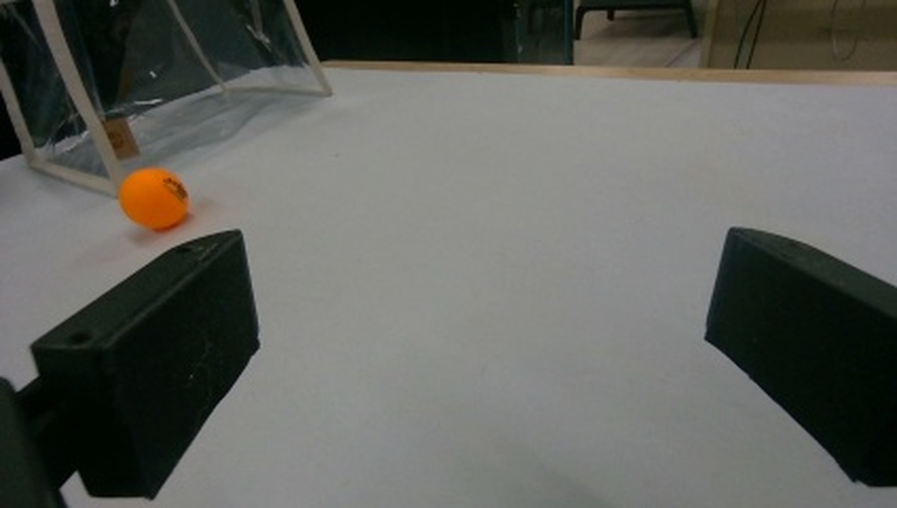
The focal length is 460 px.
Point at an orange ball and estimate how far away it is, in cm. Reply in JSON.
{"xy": [153, 200], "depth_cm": 29.4}
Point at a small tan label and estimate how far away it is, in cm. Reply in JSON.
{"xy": [117, 125], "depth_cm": 36.3}
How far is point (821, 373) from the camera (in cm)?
6.8
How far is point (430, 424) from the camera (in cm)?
15.7
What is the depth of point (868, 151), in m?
0.246
